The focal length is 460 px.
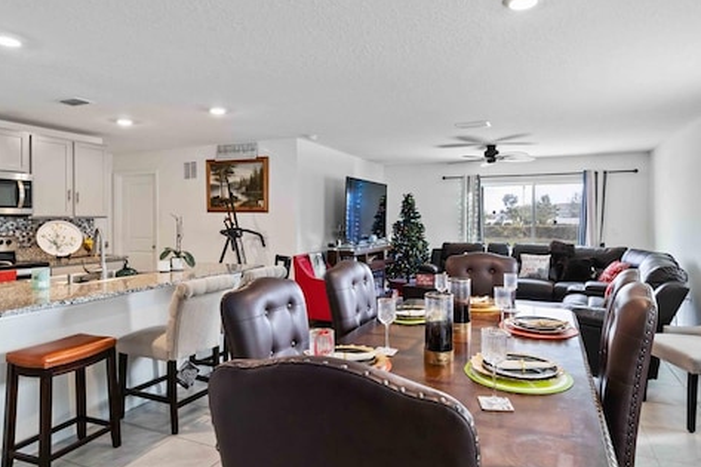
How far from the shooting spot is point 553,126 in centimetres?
506

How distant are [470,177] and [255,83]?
5.70 metres

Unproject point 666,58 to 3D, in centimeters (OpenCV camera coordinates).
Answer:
(202, -112, 293)

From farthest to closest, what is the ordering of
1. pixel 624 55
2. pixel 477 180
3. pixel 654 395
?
pixel 477 180 > pixel 654 395 > pixel 624 55

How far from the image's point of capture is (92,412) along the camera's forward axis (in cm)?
298

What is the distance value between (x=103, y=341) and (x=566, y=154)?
7.08m

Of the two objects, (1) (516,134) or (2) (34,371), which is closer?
(2) (34,371)

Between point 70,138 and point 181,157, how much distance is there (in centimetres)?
164

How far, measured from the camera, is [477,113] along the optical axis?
4414 millimetres

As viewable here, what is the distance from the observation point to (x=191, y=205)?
653cm

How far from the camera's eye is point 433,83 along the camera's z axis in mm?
3462

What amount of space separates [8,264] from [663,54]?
18.4 feet

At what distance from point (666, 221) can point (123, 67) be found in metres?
6.57

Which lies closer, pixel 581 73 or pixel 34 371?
pixel 34 371

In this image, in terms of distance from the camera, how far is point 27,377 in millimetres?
2425

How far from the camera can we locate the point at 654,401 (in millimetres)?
3366

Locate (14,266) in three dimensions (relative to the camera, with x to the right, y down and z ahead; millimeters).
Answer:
(-3230, 310, 4402)

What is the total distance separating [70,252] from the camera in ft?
16.4

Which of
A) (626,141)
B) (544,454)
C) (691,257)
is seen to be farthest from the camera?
(626,141)

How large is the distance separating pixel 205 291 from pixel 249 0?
1.69m

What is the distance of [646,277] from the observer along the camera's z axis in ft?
13.1

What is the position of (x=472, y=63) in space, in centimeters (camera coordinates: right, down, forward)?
(80, -112, 300)

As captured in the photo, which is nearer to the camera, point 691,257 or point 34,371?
point 34,371
